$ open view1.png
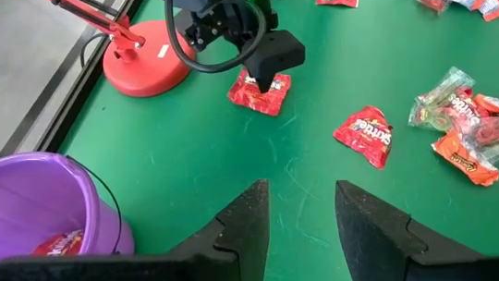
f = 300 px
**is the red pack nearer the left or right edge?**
right

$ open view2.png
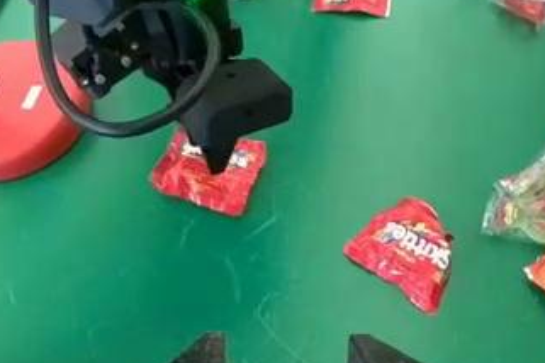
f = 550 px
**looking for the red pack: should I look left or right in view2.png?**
right

